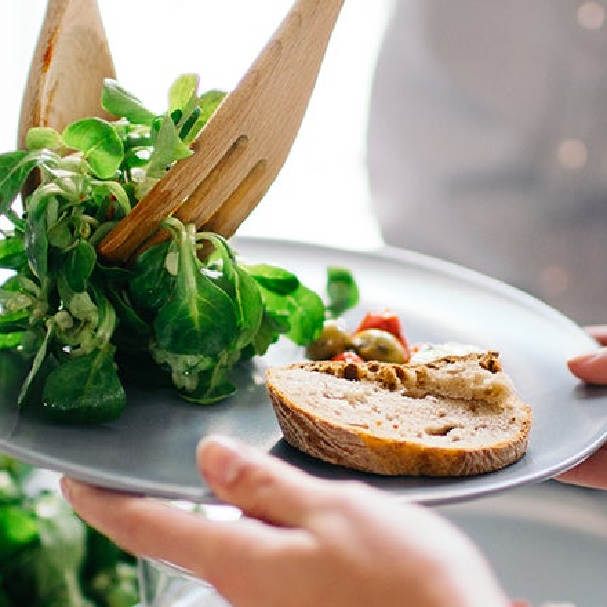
longest dimension the slice of bread at column 404, row 414
Based on the photo, the length of the slice of bread at column 404, row 414 is estimated at 0.095 m.
